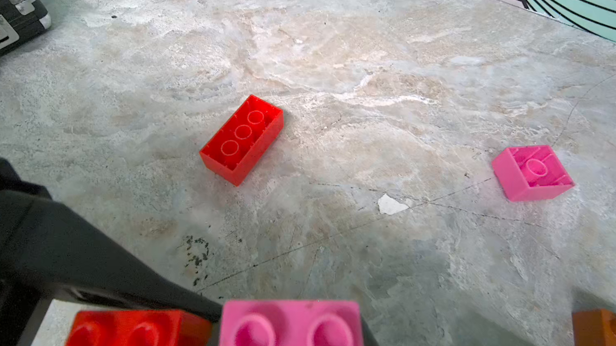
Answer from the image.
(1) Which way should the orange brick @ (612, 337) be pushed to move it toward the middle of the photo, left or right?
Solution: Left
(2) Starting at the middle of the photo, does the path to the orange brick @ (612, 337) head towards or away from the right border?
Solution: Towards
